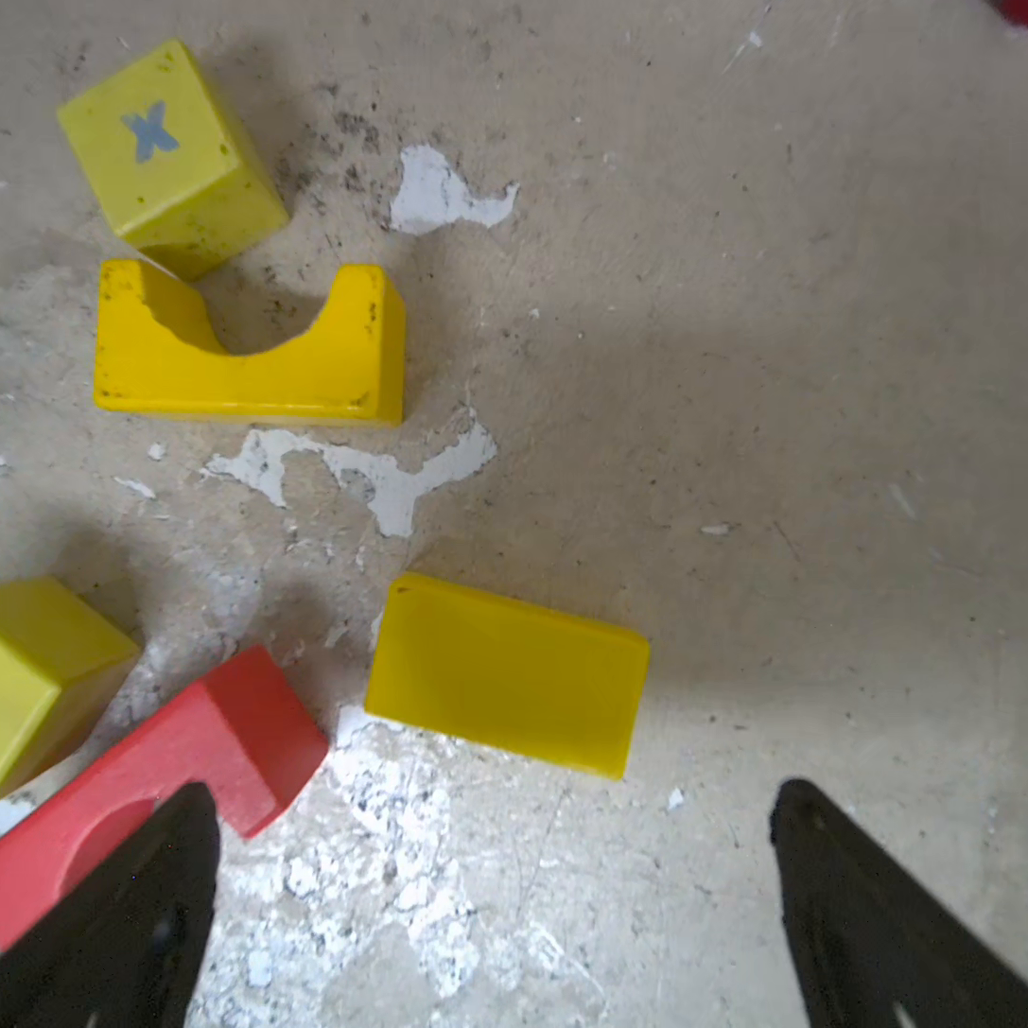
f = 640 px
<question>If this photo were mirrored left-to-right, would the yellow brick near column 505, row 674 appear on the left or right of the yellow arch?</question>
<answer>left</answer>
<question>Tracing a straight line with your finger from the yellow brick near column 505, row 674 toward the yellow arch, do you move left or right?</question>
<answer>left</answer>
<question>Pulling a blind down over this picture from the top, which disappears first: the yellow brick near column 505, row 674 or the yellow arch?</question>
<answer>the yellow arch</answer>
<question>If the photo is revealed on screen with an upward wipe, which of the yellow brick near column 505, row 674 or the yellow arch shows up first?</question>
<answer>the yellow brick</answer>
